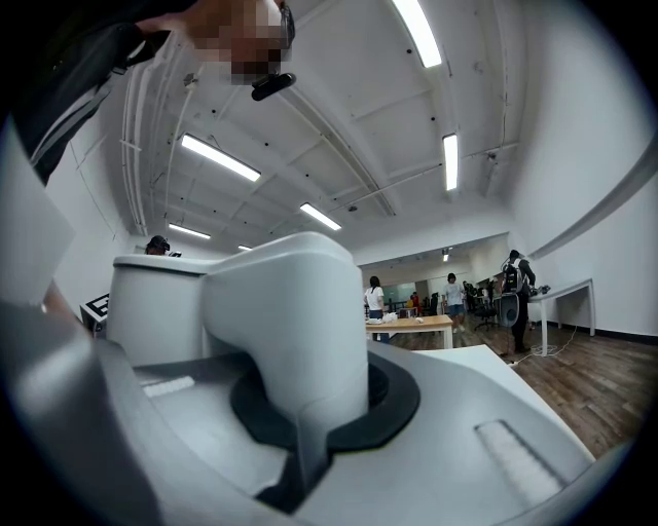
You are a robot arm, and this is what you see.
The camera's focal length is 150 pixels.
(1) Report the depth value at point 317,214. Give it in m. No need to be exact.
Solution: 2.90m.
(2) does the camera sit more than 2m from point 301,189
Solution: Yep.
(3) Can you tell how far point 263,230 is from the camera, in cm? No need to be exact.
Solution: 517cm.
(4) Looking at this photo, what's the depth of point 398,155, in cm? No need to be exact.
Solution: 225cm.
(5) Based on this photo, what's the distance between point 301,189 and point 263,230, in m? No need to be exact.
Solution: 2.68m.
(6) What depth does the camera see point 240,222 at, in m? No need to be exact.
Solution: 4.50m.
